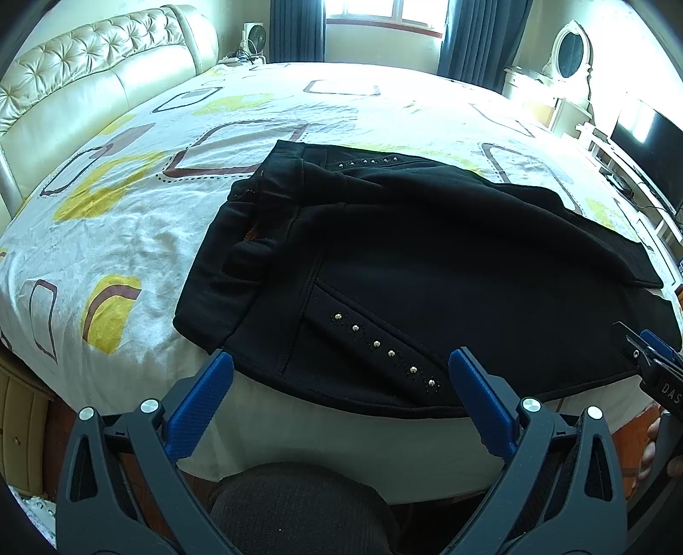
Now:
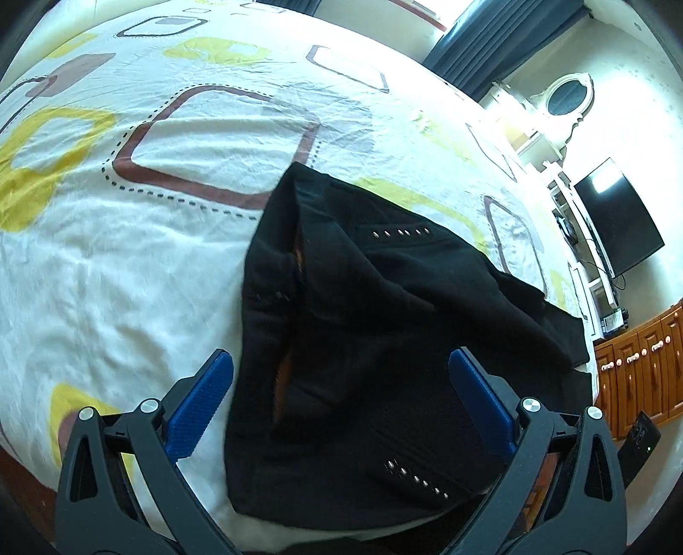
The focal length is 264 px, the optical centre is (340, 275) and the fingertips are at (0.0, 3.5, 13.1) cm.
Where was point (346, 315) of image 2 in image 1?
[295, 194]
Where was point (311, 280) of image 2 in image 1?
[267, 176]
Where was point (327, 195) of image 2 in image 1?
[303, 152]
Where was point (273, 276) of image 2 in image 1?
[248, 187]
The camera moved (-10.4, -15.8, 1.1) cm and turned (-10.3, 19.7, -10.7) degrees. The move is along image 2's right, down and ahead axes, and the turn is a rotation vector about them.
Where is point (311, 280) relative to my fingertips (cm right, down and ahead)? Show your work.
In image 1: (267, 176)
Lens distortion: small
Without the rotation = (267, 176) rotated by (10.3, -19.7, 10.7) degrees = (172, 67)
Shift in y = 67 − 280 = -213 px
Pixels from centre = 67 − 275 = -208 px
Depth = (focal length × move down − pixels from centre × move ahead) ÷ shift = (264 × (-15.8) − (-208) × 1.1) ÷ (-213) = (-4171.2 − (-228.8)) ÷ (-213) = -3942.4 ÷ (-213) = 18.5 cm
Right of the camera = (x − centre x) × depth ÷ focal length = (311 − 340) × 18.5 ÷ 264 = -2.0 cm
Down from the camera = (y − centre y) × depth ÷ focal length = (280 − 275) × 18.5 ÷ 264 = 0.4 cm
Offset = (right, down, depth) − fingertips = (-2.0, 0.4, 18.5) − (0.0, 3.5, 13.1) = (-2.0, -3.1, 5.4) cm
Between the fingers? no
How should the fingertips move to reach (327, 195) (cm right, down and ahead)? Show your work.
In image 1: (303, 152)
Lens distortion: too large to triangulate
Depth by eye ≈ 24.9 cm
Right of the camera ≈ -1.3 cm
Down from the camera ≈ -7.8 cm
Offset = (right, down, depth) − fingertips = (-1.3, -7.8, 24.9) − (0.0, 3.5, 13.1) = (-1.3, -11.3, 11.8) cm
Between the fingers? no
